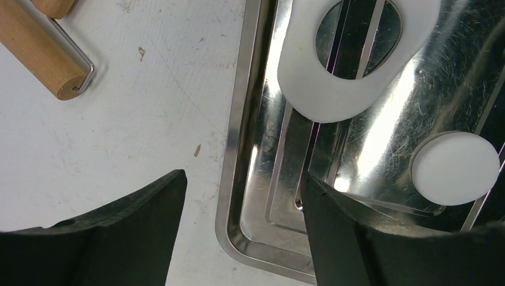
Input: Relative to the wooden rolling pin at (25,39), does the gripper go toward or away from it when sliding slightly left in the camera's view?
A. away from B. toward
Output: B
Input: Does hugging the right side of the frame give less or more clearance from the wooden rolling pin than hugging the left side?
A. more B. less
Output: A
